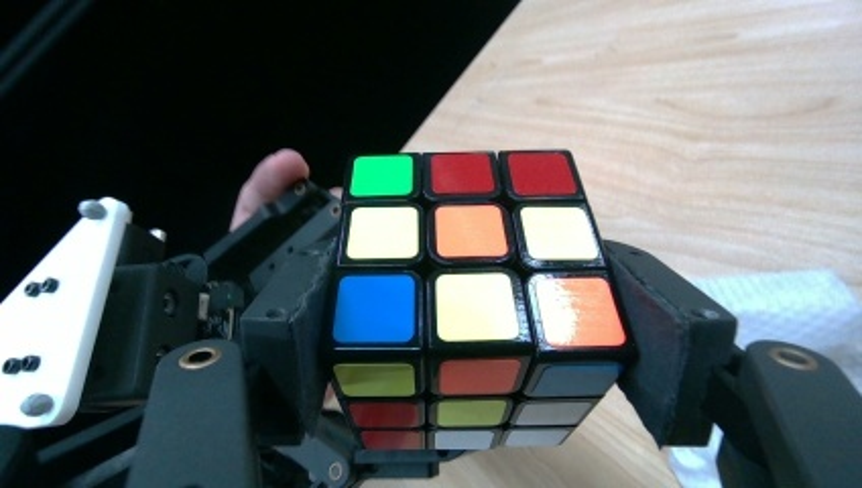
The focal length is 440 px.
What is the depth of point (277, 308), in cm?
6.8
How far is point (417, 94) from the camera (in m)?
1.136
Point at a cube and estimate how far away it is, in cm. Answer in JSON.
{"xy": [468, 245], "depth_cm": 9.0}
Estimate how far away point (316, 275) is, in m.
0.079
